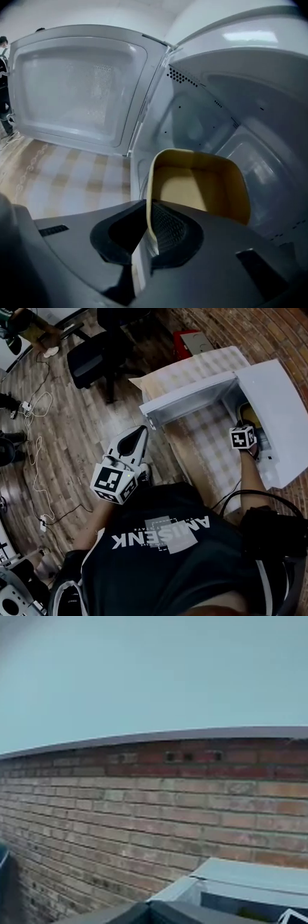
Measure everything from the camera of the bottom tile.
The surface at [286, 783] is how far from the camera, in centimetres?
66.9 centimeters

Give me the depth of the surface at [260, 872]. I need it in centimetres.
51.7 centimeters

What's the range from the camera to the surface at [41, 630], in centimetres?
147.0 centimeters

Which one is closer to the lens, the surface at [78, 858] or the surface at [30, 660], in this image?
the surface at [78, 858]

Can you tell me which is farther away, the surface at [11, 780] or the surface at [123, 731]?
the surface at [11, 780]

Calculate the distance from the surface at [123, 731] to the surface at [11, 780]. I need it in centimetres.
111.7 centimeters

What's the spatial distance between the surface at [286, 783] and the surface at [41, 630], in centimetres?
194.5 centimeters

